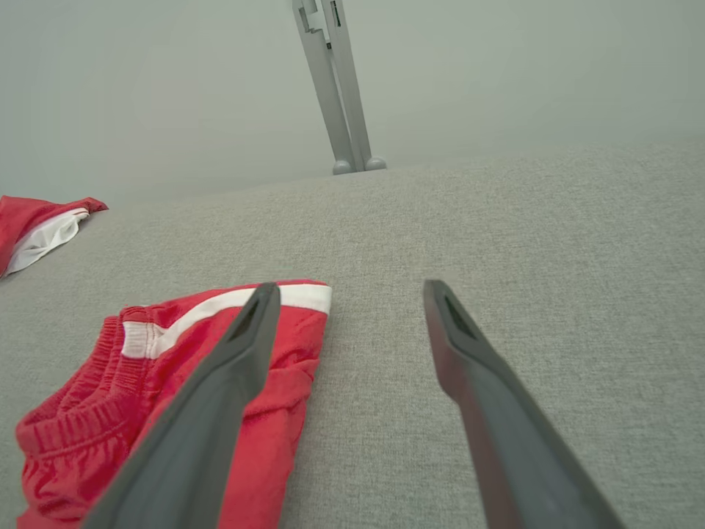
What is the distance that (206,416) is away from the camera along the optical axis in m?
0.066

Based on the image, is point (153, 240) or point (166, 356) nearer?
point (166, 356)

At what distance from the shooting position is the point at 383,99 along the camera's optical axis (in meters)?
0.628

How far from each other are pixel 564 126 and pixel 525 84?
0.104 m

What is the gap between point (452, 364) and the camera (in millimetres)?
84

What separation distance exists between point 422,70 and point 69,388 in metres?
0.613

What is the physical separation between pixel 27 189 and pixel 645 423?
48.69 inches

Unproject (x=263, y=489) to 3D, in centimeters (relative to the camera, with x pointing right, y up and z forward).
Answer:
(-3.9, -10.0, 15.8)

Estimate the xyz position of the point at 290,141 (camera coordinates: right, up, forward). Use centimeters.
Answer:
(-12.2, 24.3, 71.1)

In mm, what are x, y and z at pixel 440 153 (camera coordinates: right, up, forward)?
(164, 205, 676)

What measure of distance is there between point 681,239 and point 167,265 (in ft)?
1.358

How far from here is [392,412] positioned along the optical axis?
0.653 feet

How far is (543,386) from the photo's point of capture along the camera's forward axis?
192mm

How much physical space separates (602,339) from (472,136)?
0.524 meters

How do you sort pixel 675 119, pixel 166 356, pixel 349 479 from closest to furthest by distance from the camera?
pixel 349 479
pixel 166 356
pixel 675 119

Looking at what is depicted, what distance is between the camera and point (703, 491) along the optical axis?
0.149 metres

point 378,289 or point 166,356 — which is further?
point 378,289

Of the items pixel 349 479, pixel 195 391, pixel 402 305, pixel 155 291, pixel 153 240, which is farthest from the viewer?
pixel 153 240

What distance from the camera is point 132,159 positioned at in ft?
2.572

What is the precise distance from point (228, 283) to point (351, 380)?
5.75 inches

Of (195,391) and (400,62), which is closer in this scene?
(195,391)

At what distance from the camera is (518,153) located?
14.85 inches

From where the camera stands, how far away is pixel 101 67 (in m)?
0.655
